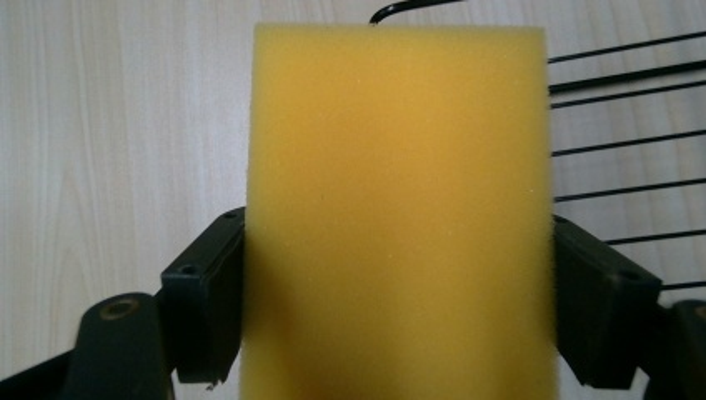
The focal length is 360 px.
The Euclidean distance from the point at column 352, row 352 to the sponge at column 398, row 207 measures 3.1 centimetres.
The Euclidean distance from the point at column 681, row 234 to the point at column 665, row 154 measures 3.6 centimetres.
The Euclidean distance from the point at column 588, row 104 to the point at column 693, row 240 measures 7.4 centimetres.
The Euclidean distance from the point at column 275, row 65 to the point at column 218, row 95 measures 13.0 centimetres.
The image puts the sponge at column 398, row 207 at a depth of 7.5 centimetres.
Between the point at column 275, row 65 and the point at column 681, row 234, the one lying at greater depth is the point at column 681, row 234.
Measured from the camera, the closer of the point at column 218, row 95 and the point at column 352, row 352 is the point at column 352, row 352.
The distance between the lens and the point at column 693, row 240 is 15.6 centimetres.
